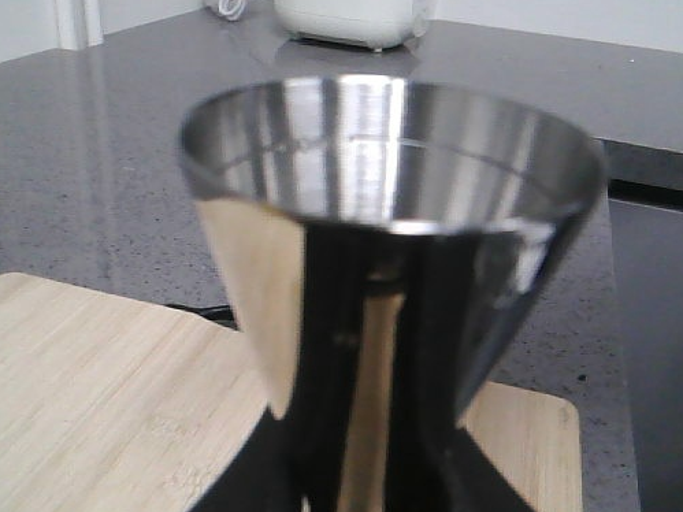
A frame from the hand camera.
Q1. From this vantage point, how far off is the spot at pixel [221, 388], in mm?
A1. Approx. 276 mm.

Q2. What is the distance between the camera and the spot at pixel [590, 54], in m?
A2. Approx. 1.044 m.

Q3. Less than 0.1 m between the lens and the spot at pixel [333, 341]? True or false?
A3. True.

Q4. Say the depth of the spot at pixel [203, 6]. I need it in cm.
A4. Approx. 109.2 cm.

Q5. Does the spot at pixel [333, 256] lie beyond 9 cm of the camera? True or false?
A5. False.

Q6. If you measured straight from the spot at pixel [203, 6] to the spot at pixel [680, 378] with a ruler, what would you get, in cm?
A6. Approx. 87.5 cm.

